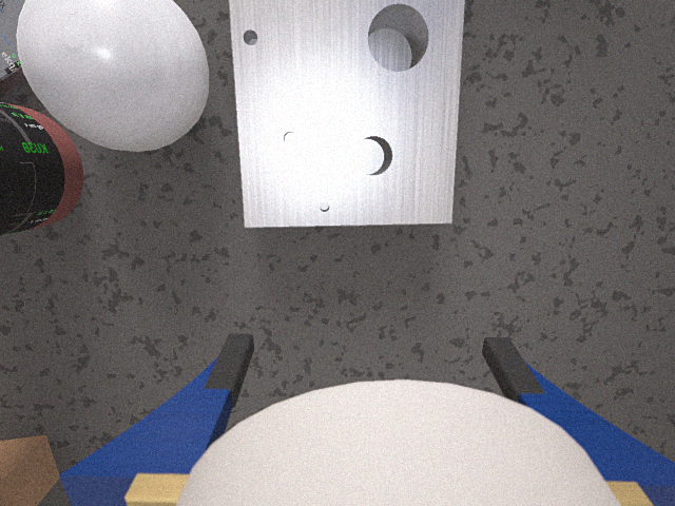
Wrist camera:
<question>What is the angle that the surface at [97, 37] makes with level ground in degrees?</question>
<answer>10 degrees</answer>
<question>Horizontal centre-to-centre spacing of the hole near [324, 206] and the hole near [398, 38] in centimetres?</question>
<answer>7.8 cm</answer>
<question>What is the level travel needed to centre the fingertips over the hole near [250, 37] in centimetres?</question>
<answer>12.1 cm</answer>
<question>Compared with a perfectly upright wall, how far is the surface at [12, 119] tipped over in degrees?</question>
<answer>0 degrees</answer>
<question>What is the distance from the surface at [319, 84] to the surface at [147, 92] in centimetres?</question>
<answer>6.8 cm</answer>
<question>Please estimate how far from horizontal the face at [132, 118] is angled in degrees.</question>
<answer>50 degrees</answer>
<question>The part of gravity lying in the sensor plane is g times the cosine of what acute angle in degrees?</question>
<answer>77 degrees</answer>
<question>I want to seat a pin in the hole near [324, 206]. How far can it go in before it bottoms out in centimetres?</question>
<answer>0.8 cm</answer>
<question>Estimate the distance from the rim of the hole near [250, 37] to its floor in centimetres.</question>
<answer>1.1 cm</answer>
